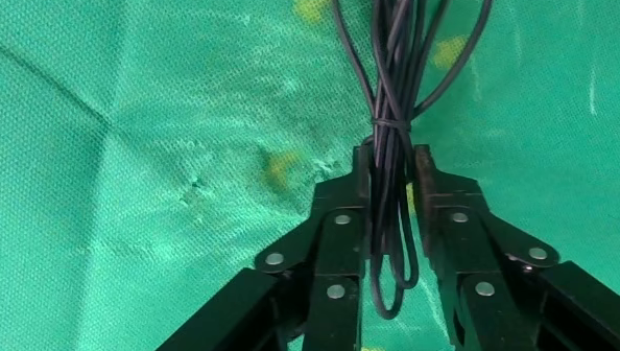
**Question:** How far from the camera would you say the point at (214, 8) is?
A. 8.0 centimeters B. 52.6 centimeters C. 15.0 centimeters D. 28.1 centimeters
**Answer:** C

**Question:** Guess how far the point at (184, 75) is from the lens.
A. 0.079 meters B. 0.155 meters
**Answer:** B

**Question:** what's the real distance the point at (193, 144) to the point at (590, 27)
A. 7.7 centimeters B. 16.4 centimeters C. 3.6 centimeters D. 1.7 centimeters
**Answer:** B

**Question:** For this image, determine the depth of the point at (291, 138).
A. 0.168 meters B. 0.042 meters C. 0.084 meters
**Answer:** A

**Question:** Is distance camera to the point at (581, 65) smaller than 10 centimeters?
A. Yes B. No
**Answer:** B

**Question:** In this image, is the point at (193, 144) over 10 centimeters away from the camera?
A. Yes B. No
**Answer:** A

